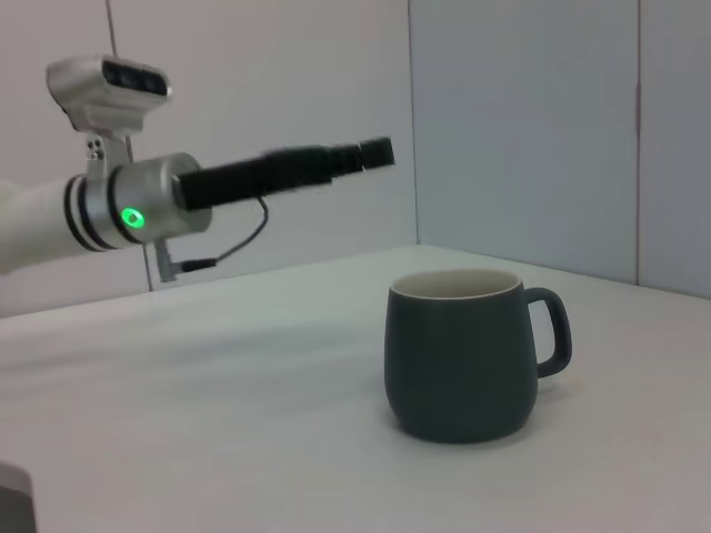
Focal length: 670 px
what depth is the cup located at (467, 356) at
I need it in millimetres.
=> Approximately 383 mm
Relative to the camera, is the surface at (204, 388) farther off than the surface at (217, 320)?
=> No
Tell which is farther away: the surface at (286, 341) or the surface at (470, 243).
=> The surface at (470, 243)
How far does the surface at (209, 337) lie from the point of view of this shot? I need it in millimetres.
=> Approximately 649 mm
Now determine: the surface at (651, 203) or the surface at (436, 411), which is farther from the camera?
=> The surface at (651, 203)
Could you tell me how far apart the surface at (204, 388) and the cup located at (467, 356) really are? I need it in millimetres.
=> Approximately 225 mm
